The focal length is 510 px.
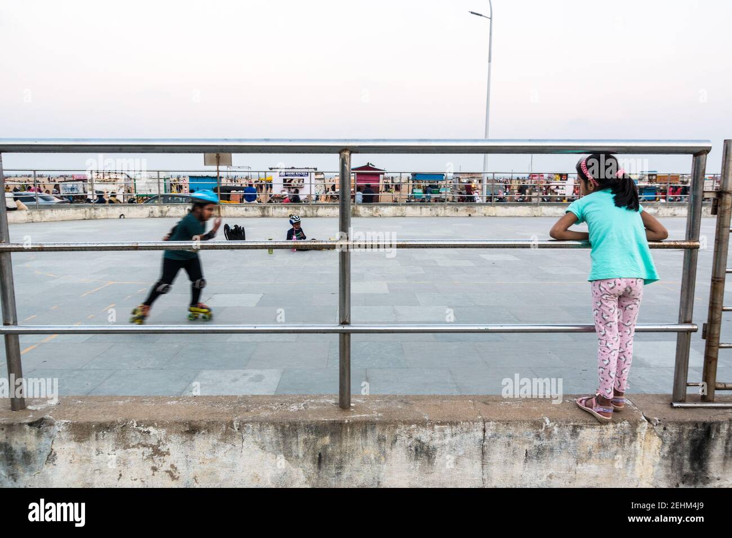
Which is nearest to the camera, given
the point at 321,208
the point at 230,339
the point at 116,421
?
the point at 116,421

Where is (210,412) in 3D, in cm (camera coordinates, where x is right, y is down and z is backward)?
(-74, 68, -241)

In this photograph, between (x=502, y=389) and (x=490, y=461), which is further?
(x=502, y=389)

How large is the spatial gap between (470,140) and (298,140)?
78 centimetres

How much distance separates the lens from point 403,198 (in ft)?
79.5

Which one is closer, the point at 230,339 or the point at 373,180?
the point at 230,339

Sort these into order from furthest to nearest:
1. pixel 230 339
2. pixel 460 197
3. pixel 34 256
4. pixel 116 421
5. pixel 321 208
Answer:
pixel 460 197, pixel 321 208, pixel 34 256, pixel 230 339, pixel 116 421

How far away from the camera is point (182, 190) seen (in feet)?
88.6

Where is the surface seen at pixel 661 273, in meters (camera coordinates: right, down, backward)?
(5.36, 0.09, -9.19)

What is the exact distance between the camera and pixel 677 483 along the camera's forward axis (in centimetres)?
242

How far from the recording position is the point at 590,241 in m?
2.49

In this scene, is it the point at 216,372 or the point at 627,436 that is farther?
the point at 216,372

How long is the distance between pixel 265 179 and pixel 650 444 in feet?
72.8

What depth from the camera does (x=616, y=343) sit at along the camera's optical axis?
2.47 m

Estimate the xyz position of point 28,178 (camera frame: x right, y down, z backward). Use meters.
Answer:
(-13.02, -3.49, -19.56)

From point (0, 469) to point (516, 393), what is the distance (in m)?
2.55

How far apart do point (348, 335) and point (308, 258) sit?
842cm

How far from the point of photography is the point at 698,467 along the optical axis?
95.5 inches

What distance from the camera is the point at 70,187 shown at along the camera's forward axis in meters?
24.0

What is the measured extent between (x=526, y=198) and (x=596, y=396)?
77.3 feet

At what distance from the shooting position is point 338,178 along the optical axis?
2.40 meters

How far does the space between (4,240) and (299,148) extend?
1.40 meters

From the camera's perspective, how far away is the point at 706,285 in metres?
7.88
